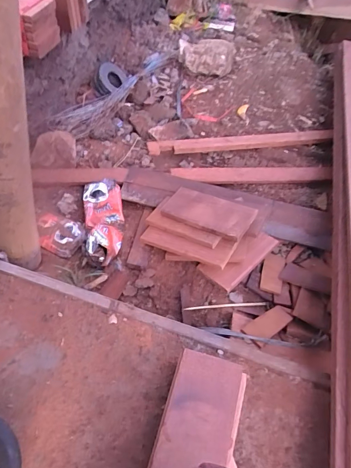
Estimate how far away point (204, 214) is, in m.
0.556
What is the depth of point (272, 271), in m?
0.567
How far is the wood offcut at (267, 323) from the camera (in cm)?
49.2
